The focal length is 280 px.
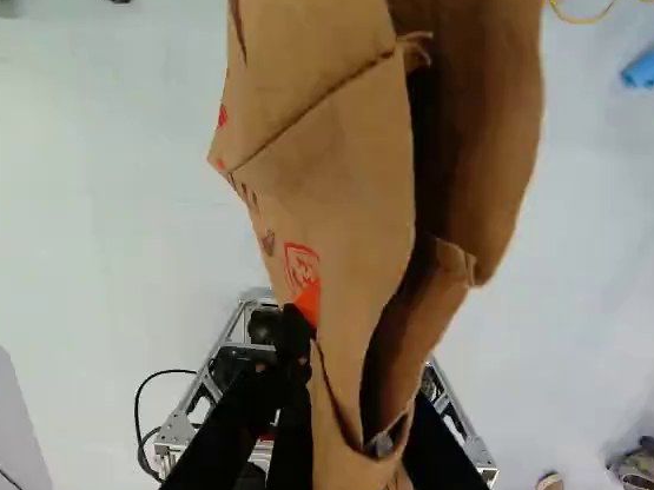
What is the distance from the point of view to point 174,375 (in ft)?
3.570

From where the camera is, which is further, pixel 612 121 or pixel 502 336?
pixel 502 336

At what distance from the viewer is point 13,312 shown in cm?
100.9

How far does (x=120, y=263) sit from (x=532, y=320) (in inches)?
57.66

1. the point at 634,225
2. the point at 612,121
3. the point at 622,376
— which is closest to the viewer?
the point at 612,121

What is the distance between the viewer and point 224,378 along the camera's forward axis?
62.8 centimetres

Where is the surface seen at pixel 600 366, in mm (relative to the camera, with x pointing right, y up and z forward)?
(1073, -480, 1096)

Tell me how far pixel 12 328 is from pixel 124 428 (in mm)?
592

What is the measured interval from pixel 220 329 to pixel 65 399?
784mm

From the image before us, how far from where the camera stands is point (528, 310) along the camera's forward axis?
1011 mm

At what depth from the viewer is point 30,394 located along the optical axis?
111.8cm

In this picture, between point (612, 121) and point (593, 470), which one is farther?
point (593, 470)

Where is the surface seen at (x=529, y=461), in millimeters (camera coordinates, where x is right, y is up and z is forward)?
(909, -973, 1244)

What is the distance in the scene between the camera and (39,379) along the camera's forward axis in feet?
3.601

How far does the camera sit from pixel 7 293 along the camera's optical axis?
986 millimetres

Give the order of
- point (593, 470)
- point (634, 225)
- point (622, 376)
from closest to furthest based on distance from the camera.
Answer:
point (634, 225)
point (622, 376)
point (593, 470)

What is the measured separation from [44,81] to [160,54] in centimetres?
36.1

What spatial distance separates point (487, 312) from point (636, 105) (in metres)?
0.753

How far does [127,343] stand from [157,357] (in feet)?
0.391

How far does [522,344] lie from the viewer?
3.465ft

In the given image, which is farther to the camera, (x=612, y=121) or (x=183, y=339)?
(x=183, y=339)

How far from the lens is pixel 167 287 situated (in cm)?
97.6

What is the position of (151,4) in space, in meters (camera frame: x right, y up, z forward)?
(-0.458, 0.628, 0.723)
